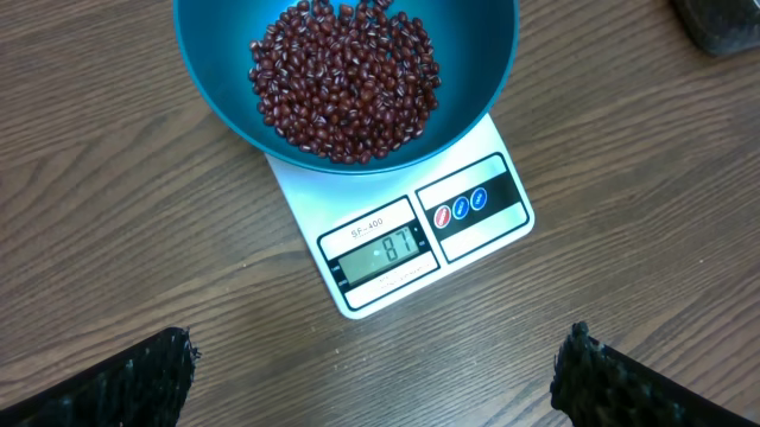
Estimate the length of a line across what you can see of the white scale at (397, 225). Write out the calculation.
Physical size ≈ 15.0 cm
Edge pixels: (306, 240), (505, 148)
Size in the image = √((505 − 306)² + (240 − 148)²) = 219 px
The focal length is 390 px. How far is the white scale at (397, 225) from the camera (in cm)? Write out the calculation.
Distance from the camera = focal length × physical size ÷ size in the image = 390 × 15.0 ÷ 219 = 26.7 cm
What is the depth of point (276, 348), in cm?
26.4
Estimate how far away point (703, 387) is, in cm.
28.7
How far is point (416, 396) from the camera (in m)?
0.269
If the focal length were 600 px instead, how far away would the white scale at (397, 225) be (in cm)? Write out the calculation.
Distance from the camera = focal length × physical size ÷ size in the image = 600 × 15.0 ÷ 219 = 41.1 cm
